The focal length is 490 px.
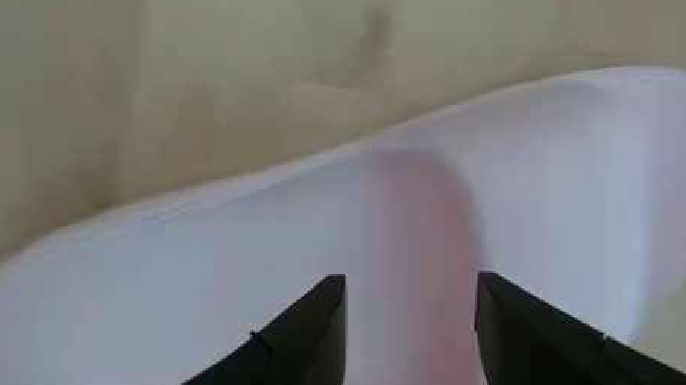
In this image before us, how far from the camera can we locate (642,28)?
184mm

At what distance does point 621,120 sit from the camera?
0.189m

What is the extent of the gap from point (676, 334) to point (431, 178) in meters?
0.145

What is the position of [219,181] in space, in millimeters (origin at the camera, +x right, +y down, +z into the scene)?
(-42, -4, 170)

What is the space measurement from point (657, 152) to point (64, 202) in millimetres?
224

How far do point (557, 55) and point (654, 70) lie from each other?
0.043 meters

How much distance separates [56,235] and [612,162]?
20.5 cm

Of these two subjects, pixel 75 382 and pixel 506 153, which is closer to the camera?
pixel 75 382

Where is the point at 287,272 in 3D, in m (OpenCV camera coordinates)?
(-0.020, 0.029, 0.177)

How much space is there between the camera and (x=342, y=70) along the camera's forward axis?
0.170 metres

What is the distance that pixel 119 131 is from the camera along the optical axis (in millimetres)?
162

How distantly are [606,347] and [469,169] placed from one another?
0.389ft

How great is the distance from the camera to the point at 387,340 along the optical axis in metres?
0.190

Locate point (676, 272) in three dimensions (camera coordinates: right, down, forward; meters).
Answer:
(0.148, 0.035, 0.209)

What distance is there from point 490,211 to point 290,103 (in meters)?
0.085

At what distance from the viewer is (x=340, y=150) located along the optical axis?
174 mm

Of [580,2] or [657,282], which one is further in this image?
[657,282]

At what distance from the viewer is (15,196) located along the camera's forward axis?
0.161 metres

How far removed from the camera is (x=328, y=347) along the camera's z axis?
78mm

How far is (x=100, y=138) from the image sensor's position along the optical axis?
16.2 cm

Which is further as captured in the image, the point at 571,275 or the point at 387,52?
the point at 571,275
